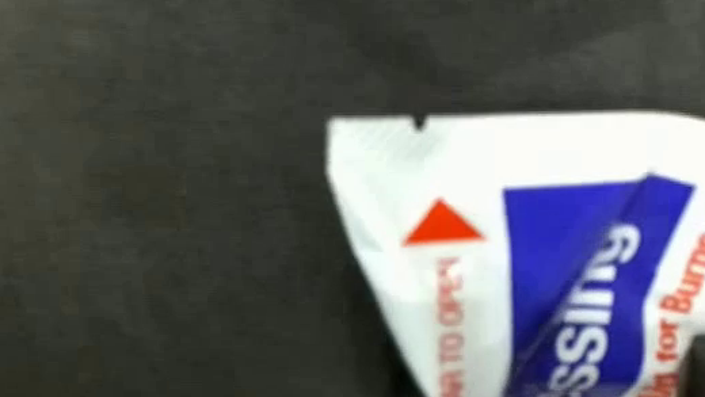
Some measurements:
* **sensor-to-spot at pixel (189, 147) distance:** 6.0 inches.
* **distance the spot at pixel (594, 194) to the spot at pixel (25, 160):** 3.4 inches.
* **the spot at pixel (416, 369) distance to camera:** 6.2 inches.
